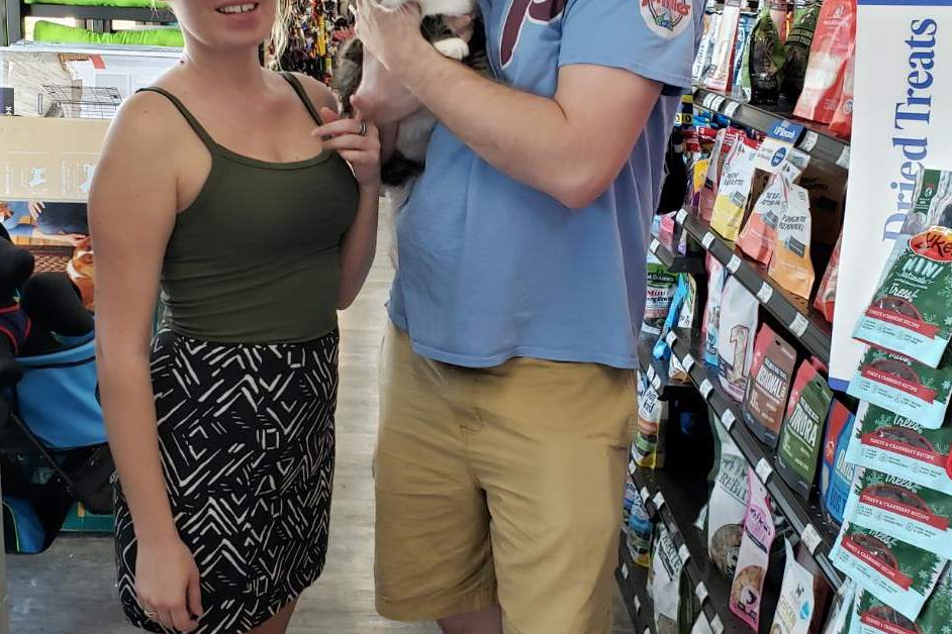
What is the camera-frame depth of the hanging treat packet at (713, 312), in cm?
267.9
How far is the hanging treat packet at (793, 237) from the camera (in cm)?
216.8
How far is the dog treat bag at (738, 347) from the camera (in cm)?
247.5
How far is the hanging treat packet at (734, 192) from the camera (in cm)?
257.4
